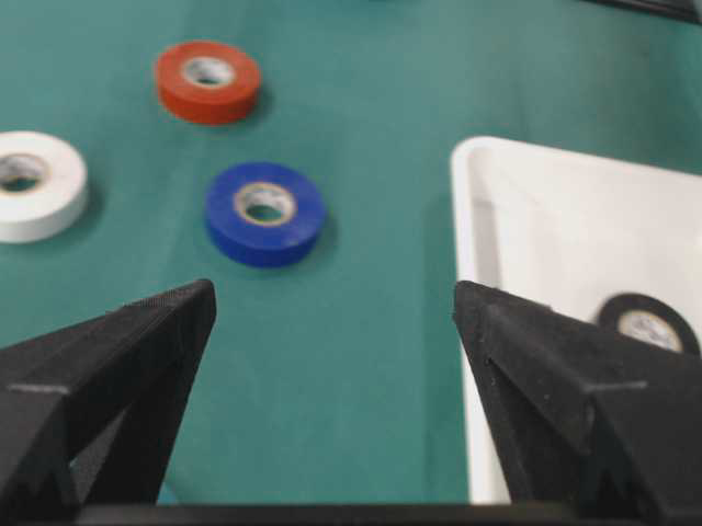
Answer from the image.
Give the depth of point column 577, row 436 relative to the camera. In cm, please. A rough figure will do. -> 9
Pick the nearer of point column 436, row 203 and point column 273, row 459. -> point column 273, row 459
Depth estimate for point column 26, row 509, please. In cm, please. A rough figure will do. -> 8
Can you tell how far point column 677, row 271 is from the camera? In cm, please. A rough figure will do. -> 50
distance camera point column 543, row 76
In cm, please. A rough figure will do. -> 63
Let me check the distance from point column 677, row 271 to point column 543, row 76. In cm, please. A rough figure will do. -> 22
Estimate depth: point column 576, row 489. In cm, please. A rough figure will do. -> 11
